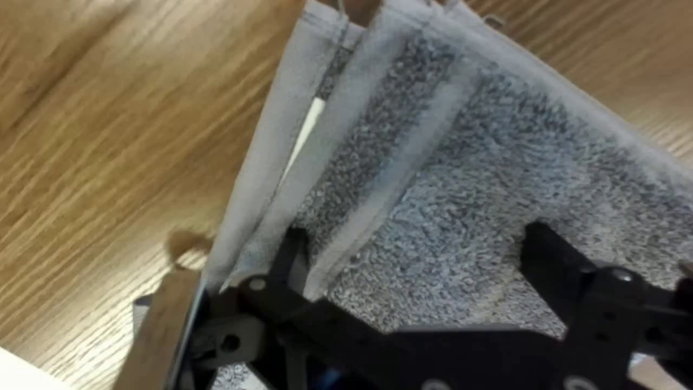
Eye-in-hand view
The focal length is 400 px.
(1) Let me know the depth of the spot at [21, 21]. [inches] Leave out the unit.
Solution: 5.0
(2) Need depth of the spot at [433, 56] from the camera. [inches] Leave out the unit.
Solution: 5.0
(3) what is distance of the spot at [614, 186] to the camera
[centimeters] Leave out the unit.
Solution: 14.8
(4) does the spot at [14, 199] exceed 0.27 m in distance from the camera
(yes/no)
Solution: no
